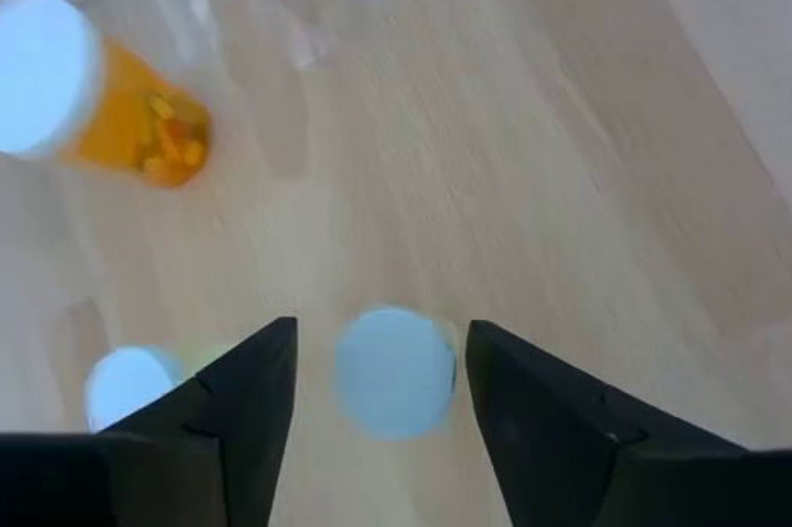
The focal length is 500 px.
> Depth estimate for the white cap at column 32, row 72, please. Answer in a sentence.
It's 134 millimetres away.
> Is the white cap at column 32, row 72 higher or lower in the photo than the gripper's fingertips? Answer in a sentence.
The white cap at column 32, row 72 is higher in the photo.
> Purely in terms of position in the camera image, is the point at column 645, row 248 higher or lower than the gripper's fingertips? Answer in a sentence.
In the camera image, the point at column 645, row 248 appears higher than the gripper's fingertips.
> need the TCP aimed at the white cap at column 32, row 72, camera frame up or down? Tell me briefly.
Up, in the camera frame.
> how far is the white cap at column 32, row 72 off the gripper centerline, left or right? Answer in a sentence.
It's 94 millimetres to the left.
